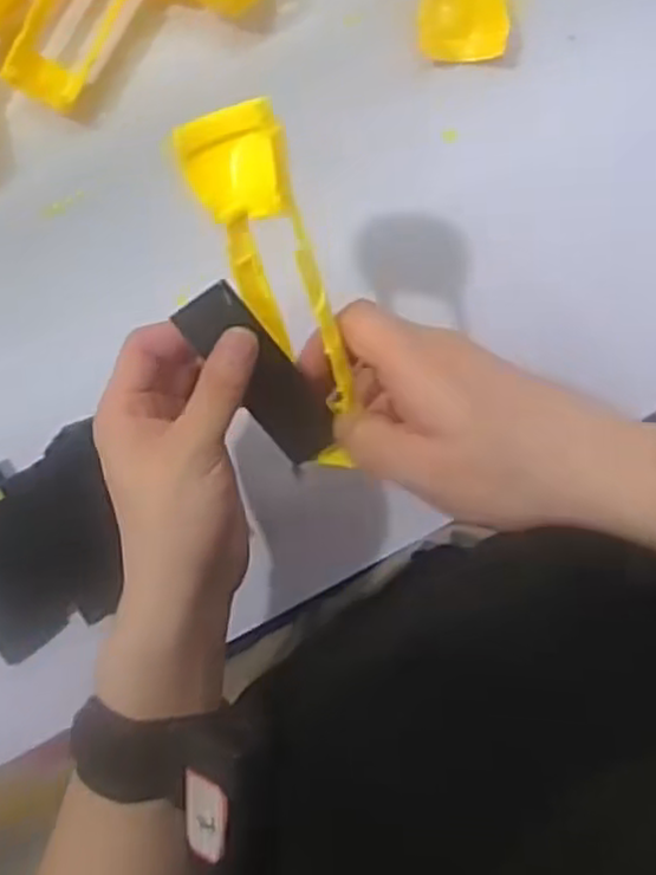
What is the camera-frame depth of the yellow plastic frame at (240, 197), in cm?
36.1
